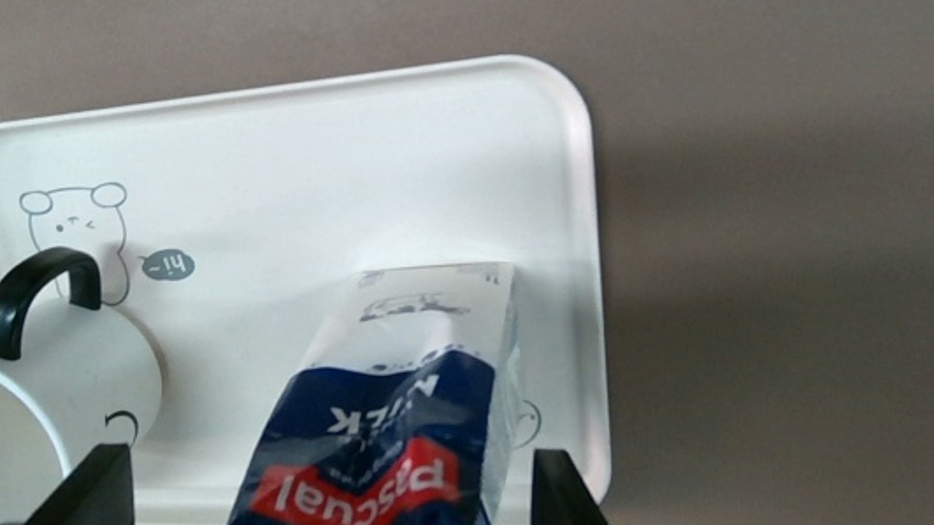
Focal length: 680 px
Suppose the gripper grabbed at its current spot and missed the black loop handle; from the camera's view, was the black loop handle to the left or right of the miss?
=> left
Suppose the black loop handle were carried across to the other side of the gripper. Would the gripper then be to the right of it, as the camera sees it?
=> no
